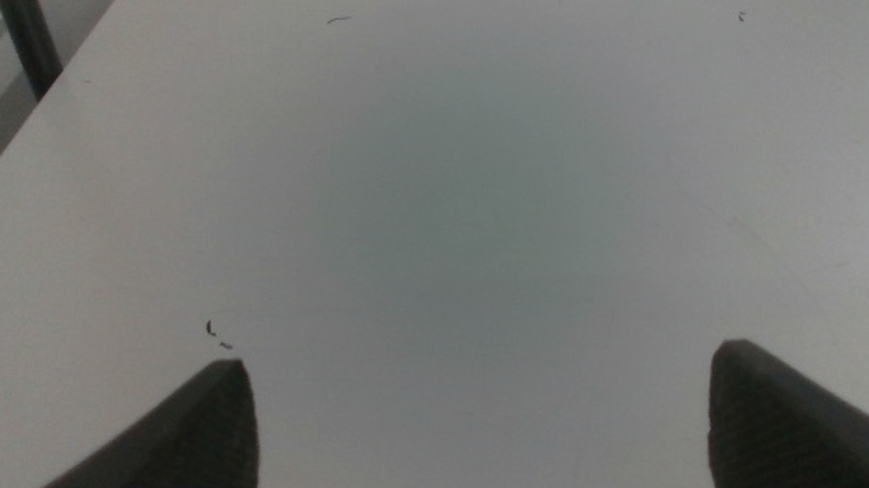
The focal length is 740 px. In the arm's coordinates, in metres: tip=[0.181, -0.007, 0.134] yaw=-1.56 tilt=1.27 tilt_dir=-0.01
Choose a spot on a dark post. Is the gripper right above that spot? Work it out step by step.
Dark post: pixel (12, 7)
Going straight down, the gripper lands: below the picture
Gap right in the picture ~ -0.228 m
Gap up in the picture ~ 0.295 m
Picture right, in the arm's axes = (cos(yaw), sin(yaw)) = (cos(-1.56), sin(-1.56)) = (0.011, -1.000)
Picture up, in the arm's axes = (-sin(yaw), cos(yaw)) = (1.000, 0.011)
Move = gap right * picture right + gap up * picture up = -0.228 * (0.011, -1.000) + 0.295 * (1.000, 0.011) = (0.292, 0.231) m
Target = tip + move = (0.181, -0.007) + (0.292, 0.231) = (0.473, 0.224) m
Distance to move = sqrt(0.292**2 + 0.231**2) = 0.372 m
Lined up (within 0.02 m)? 0.372 >= 0.02, so no
